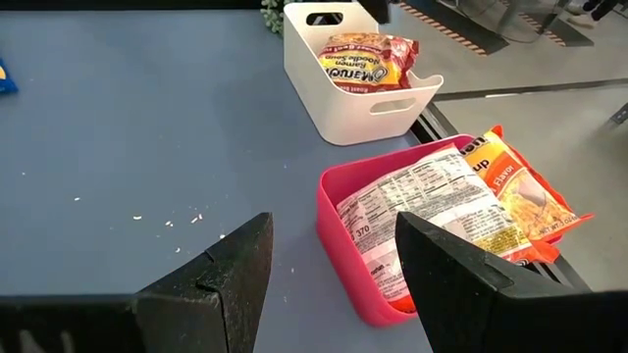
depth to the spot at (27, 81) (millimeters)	356
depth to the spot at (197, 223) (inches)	11.2
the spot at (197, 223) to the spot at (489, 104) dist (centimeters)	218.7
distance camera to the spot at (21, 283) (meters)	0.230
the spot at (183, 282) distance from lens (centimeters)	6.1
